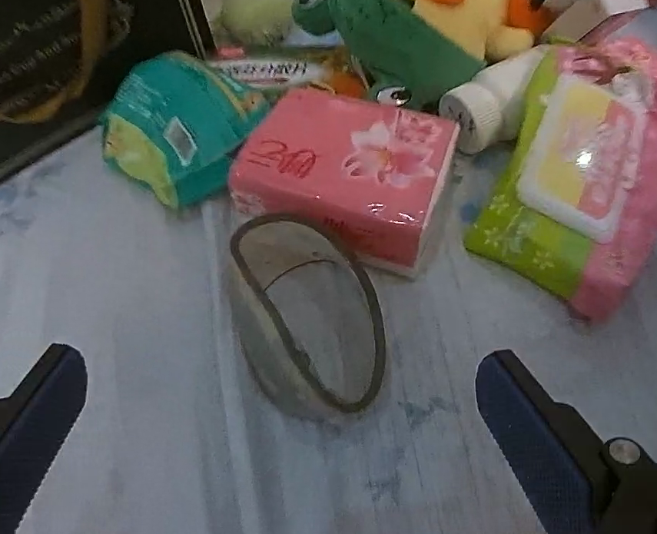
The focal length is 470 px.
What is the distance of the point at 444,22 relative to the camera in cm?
27.2

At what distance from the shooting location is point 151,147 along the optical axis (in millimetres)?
300

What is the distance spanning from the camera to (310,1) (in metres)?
0.30

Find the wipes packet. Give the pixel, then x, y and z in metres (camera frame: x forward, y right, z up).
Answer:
(579,172), at (0.230, 0.139, 0.047)

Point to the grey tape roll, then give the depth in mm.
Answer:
(306, 314), 262 mm

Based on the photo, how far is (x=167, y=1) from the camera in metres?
0.31

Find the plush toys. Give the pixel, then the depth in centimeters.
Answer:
[440, 3], 27.0 centimeters

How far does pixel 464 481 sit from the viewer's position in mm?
211

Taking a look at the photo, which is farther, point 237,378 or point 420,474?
point 237,378

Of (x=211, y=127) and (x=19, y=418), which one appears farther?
(x=211, y=127)

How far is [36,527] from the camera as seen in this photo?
20.2 cm

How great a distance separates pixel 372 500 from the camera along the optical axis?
21.0cm

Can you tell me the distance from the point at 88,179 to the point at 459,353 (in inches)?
11.52

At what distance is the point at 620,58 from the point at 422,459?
30.8cm

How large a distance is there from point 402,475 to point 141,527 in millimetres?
135

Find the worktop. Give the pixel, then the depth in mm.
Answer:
(125, 502), 212 mm

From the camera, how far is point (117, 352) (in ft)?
0.84

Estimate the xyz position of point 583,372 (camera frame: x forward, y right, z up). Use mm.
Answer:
(230, 141, -61)

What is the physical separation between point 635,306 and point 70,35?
1.403 ft

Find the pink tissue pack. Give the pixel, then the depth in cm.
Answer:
(344, 176), 24.7 cm

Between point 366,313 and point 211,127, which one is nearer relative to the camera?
point 366,313

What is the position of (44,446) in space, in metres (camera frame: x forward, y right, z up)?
(0.082, -0.058, -0.040)
